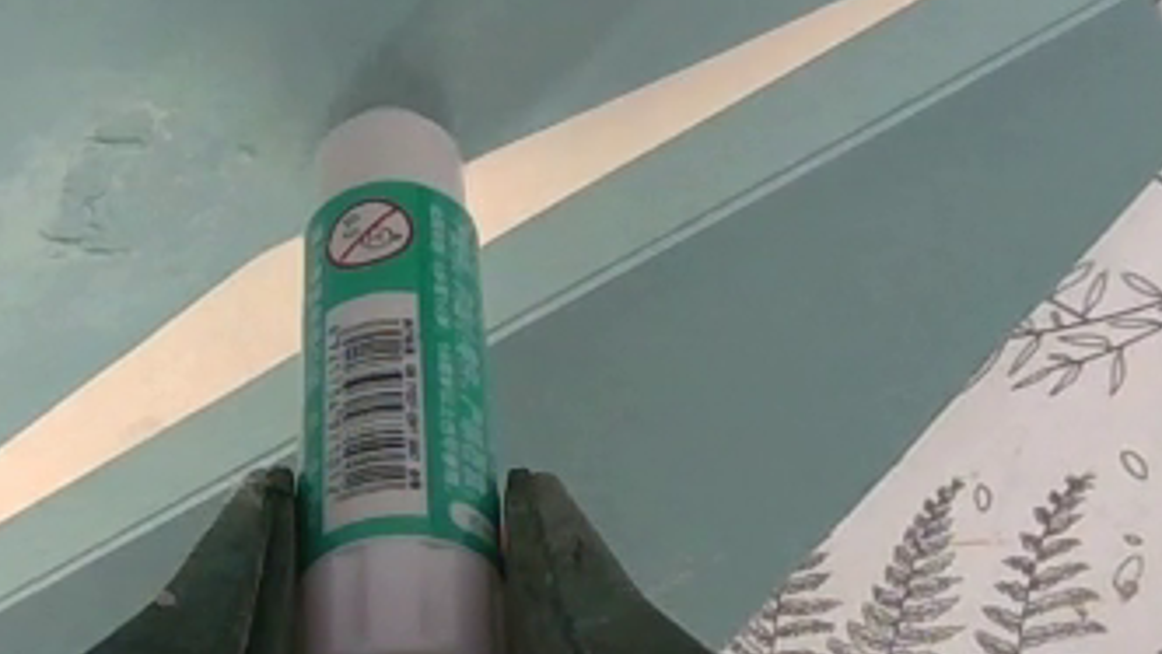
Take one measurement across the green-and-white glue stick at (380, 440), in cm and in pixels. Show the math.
Physical span: about 1.7 cm
Edges: (306, 440), (488, 440)
Span in pixels = 488 - 306 = 182 px
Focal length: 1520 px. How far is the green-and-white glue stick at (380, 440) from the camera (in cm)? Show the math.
Depth = focal length * physical span / span in pixels = 1520 * 1.7 / 182 = 14.2 cm
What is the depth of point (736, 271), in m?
0.20
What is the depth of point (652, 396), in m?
0.21
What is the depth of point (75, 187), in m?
0.19
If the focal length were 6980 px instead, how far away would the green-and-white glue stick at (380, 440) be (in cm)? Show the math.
Depth = focal length * physical span / span in pixels = 6980 * 1.7 / 182 = 65.2 cm
